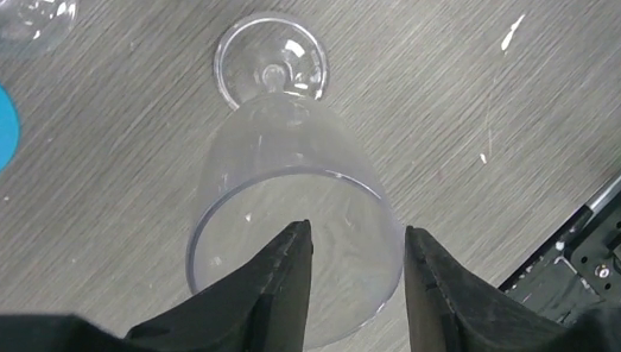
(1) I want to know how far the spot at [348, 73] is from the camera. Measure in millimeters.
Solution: 328mm
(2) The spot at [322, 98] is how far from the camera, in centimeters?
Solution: 33cm
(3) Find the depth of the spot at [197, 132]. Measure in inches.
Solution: 13in
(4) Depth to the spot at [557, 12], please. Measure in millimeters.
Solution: 335mm
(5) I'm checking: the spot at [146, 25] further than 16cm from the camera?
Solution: yes
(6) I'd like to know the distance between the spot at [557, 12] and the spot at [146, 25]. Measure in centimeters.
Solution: 27cm
